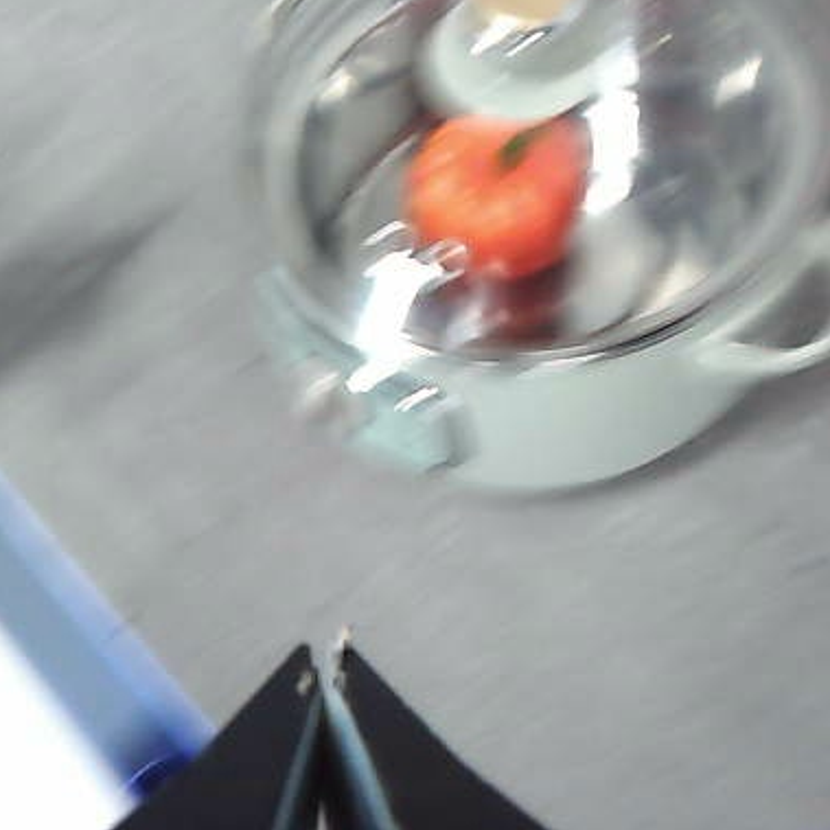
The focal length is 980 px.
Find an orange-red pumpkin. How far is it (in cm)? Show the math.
Position in the image: (493, 193)
Endpoints: (404, 199), (583, 199)
Size in the image = 583 − 404 = 179 px
Actual size ≈ 8.4 cm
Depth = focal length × actual size ÷ size in the image = 980 × 8.4 ÷ 179 = 46.0 cm
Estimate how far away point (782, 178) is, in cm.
38.7
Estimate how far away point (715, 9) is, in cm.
43.4
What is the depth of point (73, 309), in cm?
59.9
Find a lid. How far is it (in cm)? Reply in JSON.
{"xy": [701, 88], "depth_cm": 46.0}
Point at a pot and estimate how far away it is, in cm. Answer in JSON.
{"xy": [572, 428], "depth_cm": 40.7}
